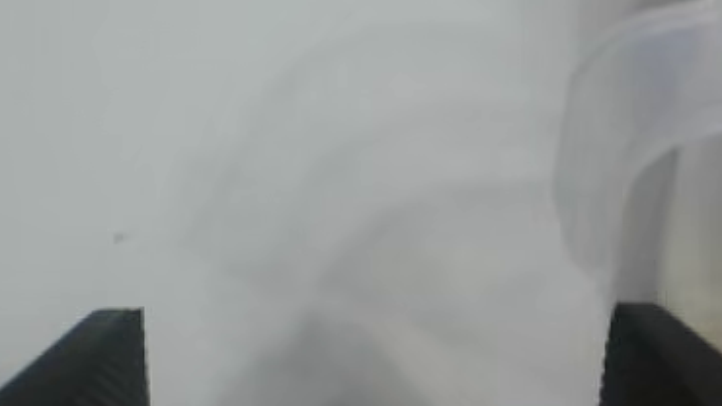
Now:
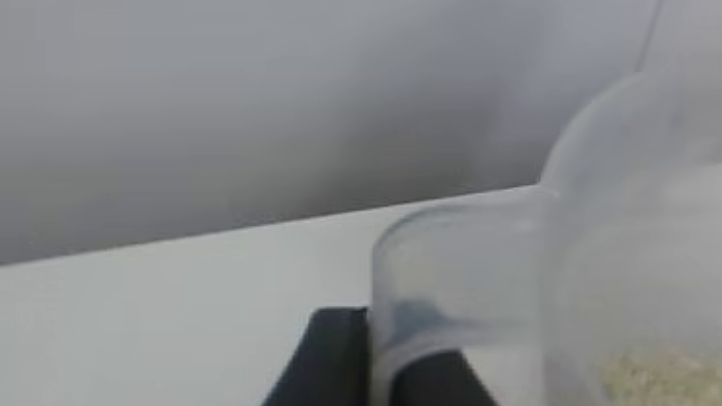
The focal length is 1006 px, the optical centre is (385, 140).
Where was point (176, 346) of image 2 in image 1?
out of view
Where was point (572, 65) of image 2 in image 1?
out of view
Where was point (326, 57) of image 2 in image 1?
out of view
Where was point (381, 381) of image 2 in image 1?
on the gripper
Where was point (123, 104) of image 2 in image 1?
out of view
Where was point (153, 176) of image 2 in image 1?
out of view
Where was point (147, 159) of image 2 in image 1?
out of view
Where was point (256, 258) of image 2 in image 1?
out of view
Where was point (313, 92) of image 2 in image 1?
out of view
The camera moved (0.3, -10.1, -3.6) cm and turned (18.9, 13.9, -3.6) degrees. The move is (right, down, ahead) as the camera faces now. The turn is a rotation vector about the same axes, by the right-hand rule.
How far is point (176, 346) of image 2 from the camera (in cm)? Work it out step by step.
Match in image 1: out of view, so can't triangulate
Estimated depth ≈ 38.0 cm
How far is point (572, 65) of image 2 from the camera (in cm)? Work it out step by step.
Match in image 1: out of view, so can't triangulate
Estimated depth ≈ 58.5 cm
